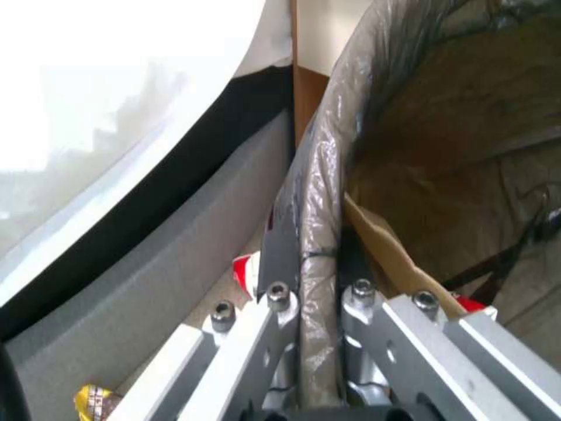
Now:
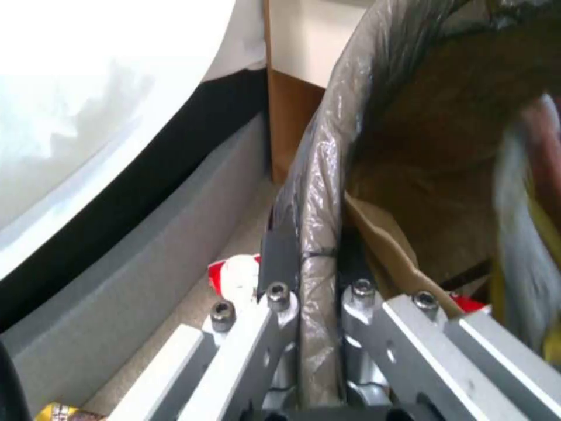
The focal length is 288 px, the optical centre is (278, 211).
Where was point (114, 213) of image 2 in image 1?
[147, 206]
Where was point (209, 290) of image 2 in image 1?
[233, 284]
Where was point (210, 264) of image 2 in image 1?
[234, 259]
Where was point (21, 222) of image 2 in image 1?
[66, 212]
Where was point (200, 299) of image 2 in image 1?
[225, 292]
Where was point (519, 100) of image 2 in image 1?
moved
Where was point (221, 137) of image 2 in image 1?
[247, 134]
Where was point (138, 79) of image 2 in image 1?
[173, 77]
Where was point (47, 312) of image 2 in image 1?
[85, 299]
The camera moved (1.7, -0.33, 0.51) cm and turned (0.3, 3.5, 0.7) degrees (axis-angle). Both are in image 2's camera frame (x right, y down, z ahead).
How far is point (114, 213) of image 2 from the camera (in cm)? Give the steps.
Match in image 1: (147, 206)
Lens distortion: small
With the camera's turn undone = (147, 206) rotated by (-0.3, -3.5, -0.7) degrees = (125, 209)
Parallax in x = 125 - 114 = 11 px
Pixels from centre = 125 - 278 = -153 px
Depth = (focal length × move right - pixels from centre × move ahead) / parallax = (288 × 1.7 - (-153) × 0.51) / 11 = (489.6 - (-78.03)) / 11 = 567.63 / 11 = 51.6 cm
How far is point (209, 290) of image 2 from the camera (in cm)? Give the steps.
Match in image 1: (233, 284)
Lens distortion: small, but non-square pixels can throw off triangulation
Depth by eye ≈ 69.8 cm
